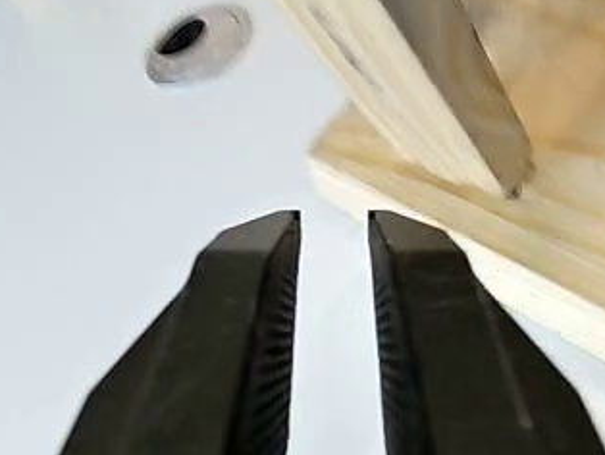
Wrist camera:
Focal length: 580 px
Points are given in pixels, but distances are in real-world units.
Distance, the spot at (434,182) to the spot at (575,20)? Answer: Estimated: 71 millimeters.
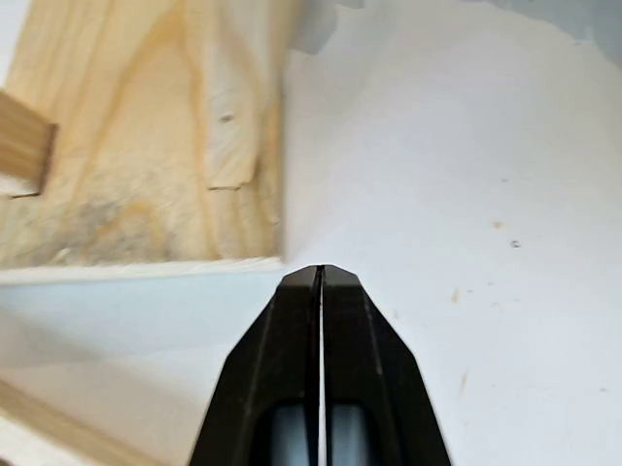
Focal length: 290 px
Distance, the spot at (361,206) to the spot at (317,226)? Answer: Estimated: 28 millimeters.
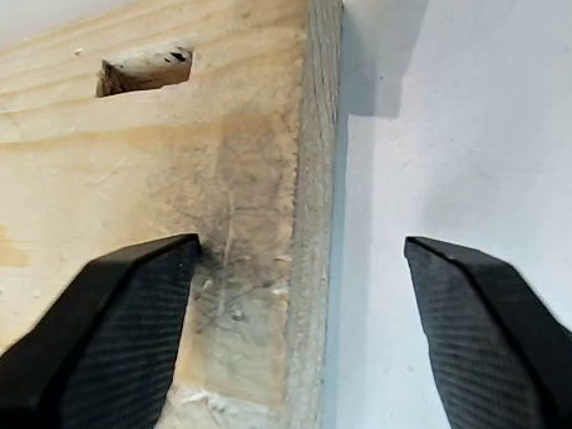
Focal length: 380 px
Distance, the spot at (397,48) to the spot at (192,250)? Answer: Estimated: 91 millimeters.
